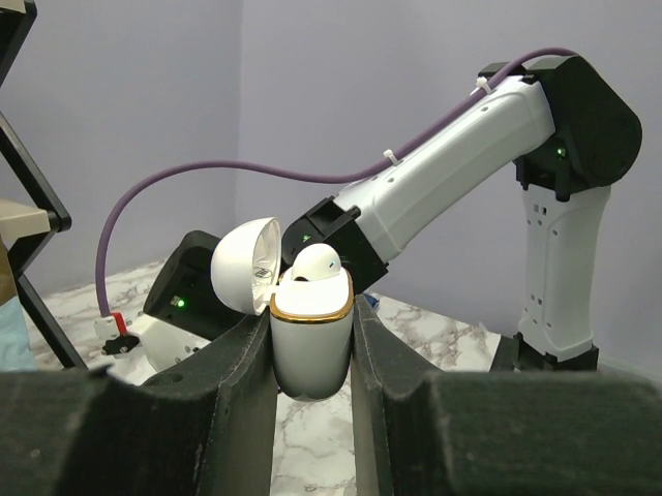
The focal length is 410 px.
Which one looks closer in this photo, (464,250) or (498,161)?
(498,161)

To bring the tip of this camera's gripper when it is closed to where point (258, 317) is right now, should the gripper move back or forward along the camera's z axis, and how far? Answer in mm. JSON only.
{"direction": "back", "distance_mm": 32}

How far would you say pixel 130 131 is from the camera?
0.767m

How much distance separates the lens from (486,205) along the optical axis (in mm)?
763

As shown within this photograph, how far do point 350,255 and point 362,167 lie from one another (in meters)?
0.600

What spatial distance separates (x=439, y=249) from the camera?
32.70 inches

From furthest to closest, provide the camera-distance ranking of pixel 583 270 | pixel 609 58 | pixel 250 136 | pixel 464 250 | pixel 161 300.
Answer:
pixel 250 136
pixel 464 250
pixel 609 58
pixel 583 270
pixel 161 300

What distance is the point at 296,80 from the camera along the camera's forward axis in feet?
2.947

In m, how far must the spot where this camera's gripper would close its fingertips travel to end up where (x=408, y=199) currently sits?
0.185

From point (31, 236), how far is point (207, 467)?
0.489 meters

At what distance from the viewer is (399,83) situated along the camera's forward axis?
0.787 m

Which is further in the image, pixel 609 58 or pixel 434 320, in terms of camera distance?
pixel 434 320

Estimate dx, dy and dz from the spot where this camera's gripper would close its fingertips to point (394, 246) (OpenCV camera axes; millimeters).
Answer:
(54, -24, 167)

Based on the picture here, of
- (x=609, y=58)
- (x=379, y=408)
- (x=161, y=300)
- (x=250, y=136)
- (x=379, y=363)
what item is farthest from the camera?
(x=250, y=136)

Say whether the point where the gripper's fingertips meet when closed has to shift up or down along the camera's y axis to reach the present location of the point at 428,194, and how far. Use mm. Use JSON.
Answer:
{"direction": "up", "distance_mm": 64}

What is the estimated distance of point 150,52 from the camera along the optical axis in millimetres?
757

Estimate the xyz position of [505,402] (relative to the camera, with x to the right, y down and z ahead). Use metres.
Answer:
(0.014, 0.012, 0.032)

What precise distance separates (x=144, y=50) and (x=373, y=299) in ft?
2.086

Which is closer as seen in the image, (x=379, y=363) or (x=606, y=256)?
(x=379, y=363)

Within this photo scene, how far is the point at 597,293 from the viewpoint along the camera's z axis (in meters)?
0.712

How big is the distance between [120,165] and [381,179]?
2.097 ft

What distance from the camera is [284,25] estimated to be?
0.878 m

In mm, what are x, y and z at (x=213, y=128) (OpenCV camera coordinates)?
(-280, -289, 940)

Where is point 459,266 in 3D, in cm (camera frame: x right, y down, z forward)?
(25.4, 2.7, 81.8)

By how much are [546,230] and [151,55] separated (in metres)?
0.753

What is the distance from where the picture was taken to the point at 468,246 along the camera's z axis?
2.625ft

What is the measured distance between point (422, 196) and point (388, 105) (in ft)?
1.822
